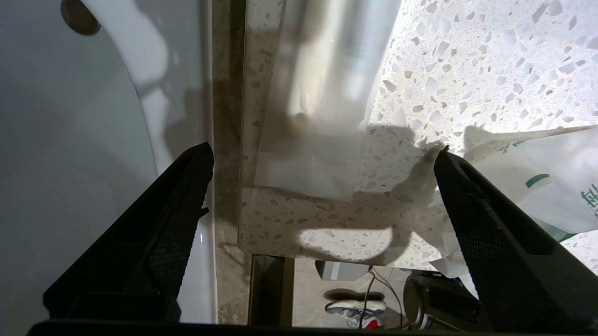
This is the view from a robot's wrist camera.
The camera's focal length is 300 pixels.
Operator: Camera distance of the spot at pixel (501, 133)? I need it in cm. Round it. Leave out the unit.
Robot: 12
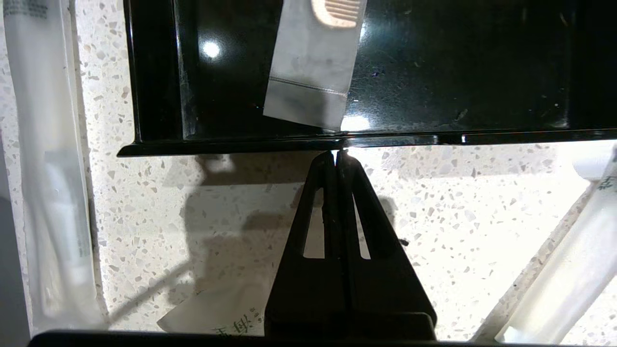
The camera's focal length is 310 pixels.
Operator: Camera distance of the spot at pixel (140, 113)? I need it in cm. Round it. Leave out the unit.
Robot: 13
